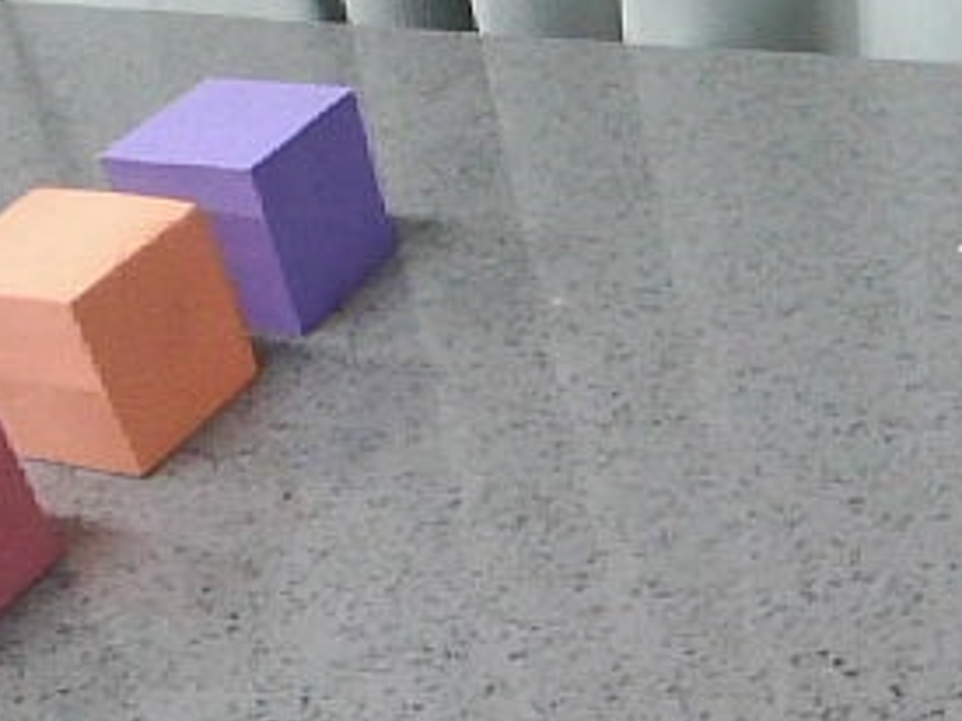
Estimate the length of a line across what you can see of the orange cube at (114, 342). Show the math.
Real size ≈ 8.8 cm
Opposite edges: (14, 203), (184, 438)
Apparent size = √((184 − 14)² + (438 − 203)²) = 290 px
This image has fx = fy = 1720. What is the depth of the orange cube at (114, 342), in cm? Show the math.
Depth = focal length × real size ÷ apparent size = 1720 × 8.8 ÷ 290 = 52.2 cm
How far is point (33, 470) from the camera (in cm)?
52.5
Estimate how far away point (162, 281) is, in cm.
50.4
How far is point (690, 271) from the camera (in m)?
0.566
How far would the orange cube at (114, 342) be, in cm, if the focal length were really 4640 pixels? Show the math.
Depth = focal length × real size ÷ apparent size = 4640 × 8.8 ÷ 290 = 140.8 cm
